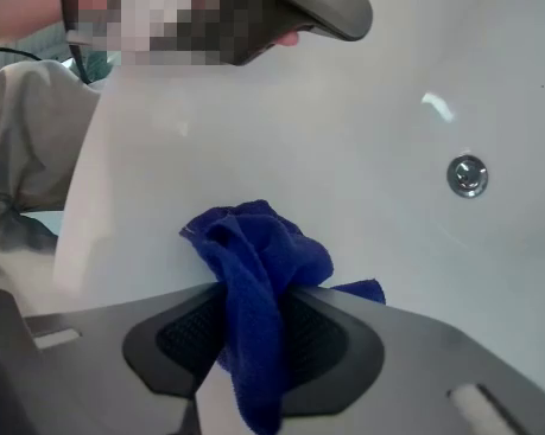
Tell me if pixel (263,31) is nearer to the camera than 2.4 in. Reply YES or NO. NO
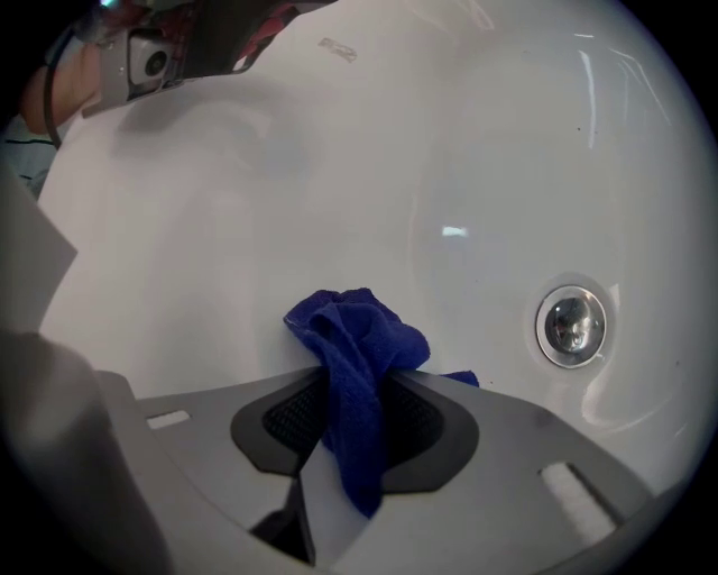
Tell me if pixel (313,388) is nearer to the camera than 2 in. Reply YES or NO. NO
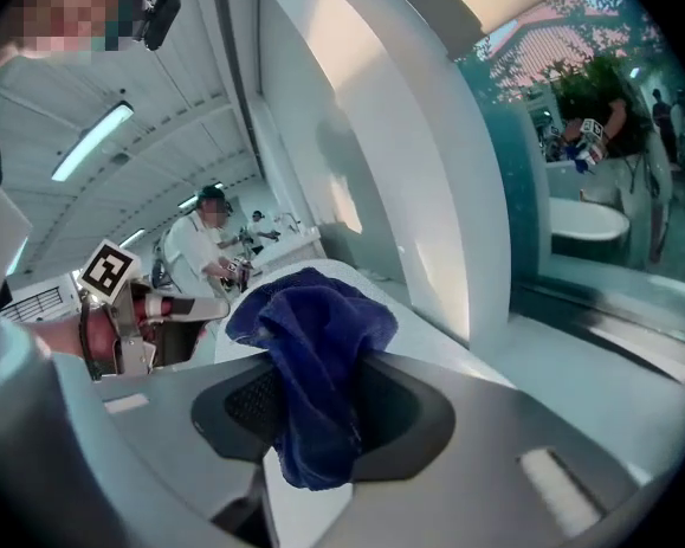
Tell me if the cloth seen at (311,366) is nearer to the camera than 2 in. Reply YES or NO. NO
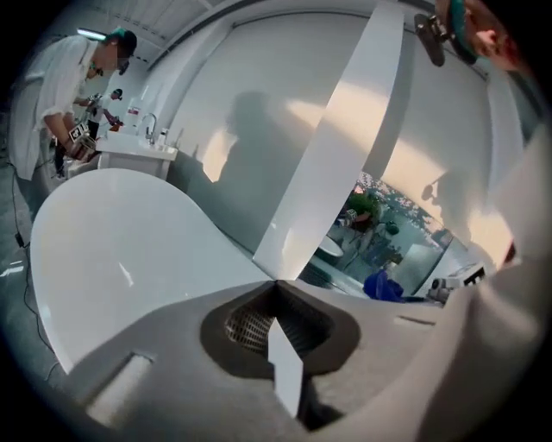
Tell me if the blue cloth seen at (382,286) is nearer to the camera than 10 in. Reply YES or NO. YES
